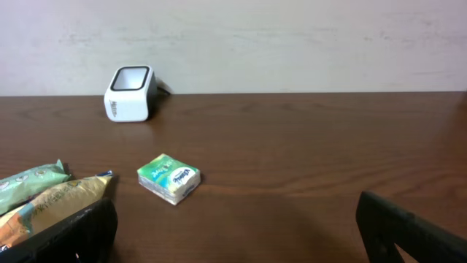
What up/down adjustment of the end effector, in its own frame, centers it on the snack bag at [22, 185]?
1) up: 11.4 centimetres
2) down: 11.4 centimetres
2
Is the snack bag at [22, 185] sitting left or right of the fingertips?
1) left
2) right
1
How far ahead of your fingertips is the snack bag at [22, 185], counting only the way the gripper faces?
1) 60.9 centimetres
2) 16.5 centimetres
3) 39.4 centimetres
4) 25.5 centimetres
2
